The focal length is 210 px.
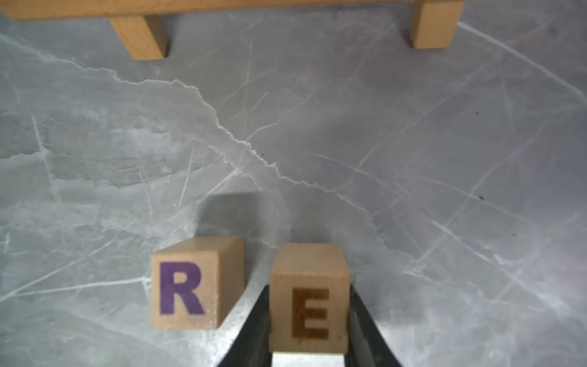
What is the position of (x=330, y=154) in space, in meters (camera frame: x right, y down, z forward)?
(0.015, -0.012, 0.112)

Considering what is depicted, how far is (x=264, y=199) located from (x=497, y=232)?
0.401 feet

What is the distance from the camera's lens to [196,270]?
0.274ft

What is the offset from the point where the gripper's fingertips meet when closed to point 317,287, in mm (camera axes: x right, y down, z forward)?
(5, -13, -19)

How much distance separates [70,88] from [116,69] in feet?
0.10

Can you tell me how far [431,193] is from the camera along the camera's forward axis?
10.9cm

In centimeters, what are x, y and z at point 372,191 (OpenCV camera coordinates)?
(3.8, 0.6, 11.0)

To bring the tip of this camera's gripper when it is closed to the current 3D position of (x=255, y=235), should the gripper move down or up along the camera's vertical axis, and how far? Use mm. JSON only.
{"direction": "up", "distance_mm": 22}

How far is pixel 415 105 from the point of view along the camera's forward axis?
4.36 inches

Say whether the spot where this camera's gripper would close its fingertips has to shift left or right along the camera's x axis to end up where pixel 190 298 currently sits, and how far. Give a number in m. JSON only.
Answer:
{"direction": "left", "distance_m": 0.046}

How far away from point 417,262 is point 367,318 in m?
0.05

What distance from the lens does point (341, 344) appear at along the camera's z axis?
0.250ft

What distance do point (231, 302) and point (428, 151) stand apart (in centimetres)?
12.0

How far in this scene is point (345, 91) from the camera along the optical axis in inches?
4.45

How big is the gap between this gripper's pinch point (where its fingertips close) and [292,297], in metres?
0.02

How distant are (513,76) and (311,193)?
12.2 cm

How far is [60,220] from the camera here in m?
0.12

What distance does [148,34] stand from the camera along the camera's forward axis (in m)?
0.10

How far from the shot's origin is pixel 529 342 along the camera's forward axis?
10.3cm

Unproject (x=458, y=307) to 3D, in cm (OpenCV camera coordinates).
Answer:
(8.0, 6.2, 10.6)

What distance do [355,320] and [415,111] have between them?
0.322ft

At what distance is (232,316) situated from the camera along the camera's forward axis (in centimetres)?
11.1
